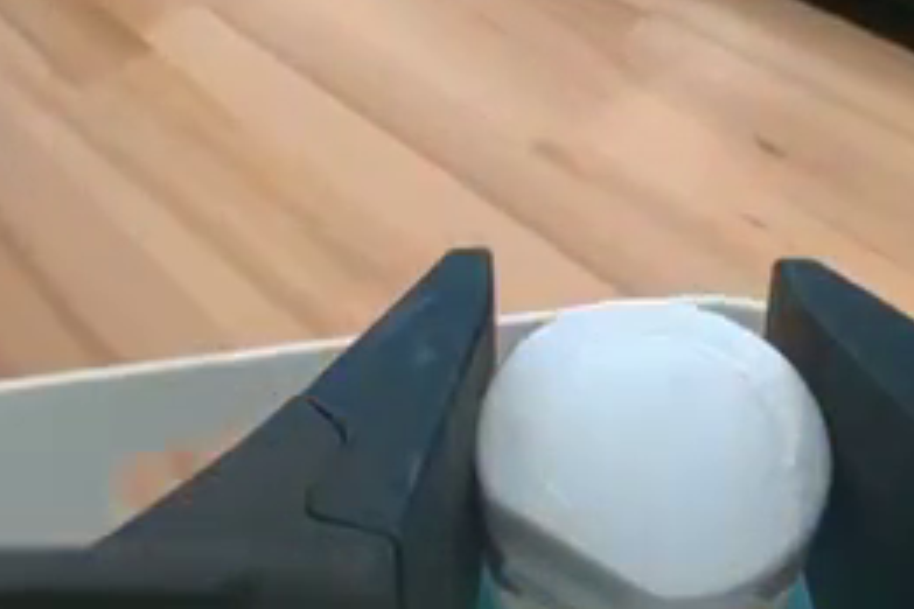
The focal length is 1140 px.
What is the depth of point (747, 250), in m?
0.269
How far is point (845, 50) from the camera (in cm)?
33.0
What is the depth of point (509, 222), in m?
0.277
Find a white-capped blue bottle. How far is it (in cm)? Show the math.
Location: (653, 442)
Opposite edges: (491, 556), (799, 568)
Apparent size = sqrt((799 - 491)^2 + (568 - 556)^2) = 308 px
Actual size ≈ 2.3 cm
Distance = focal length * actual size / apparent size = 1140 * 2.3 / 308 = 8.5 cm
